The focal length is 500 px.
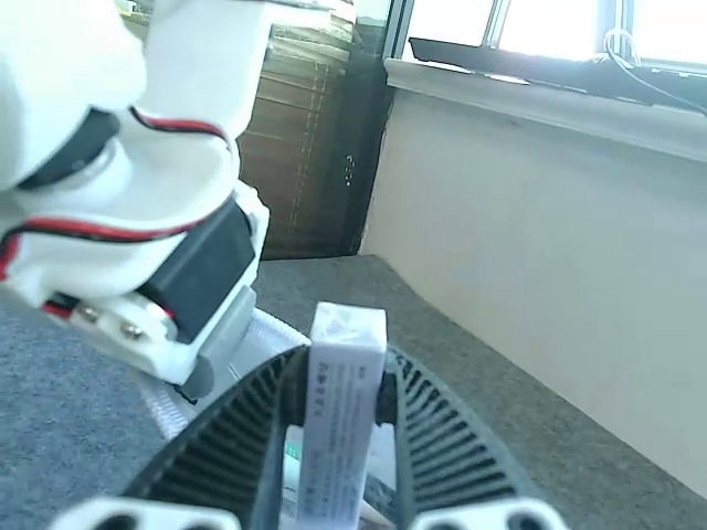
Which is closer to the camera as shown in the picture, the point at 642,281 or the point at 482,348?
the point at 642,281

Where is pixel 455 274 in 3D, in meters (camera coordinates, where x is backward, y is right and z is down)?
(-0.605, 0.107, 0.011)

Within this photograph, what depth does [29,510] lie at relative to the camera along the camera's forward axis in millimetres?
269

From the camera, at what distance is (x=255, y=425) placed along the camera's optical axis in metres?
0.097

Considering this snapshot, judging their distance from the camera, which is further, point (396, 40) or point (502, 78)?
point (396, 40)

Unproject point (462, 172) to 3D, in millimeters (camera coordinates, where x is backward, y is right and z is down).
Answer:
(-589, 112, -110)

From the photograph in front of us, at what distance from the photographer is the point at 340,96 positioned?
66.4cm

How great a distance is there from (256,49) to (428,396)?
0.099 metres

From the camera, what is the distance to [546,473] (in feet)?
1.286

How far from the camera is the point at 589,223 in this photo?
468 millimetres

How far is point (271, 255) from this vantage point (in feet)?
2.333

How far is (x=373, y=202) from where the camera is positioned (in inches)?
28.76

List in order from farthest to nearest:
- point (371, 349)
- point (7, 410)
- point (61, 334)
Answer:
point (61, 334), point (7, 410), point (371, 349)

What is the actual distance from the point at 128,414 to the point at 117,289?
11.62 inches

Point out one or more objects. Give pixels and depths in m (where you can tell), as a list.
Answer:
- block [343, 410]: 0.117 m
- pouch [276, 328]

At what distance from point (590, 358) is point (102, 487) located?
1.350 feet

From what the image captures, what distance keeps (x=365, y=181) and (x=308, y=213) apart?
9.5 centimetres

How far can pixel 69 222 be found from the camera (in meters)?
0.097
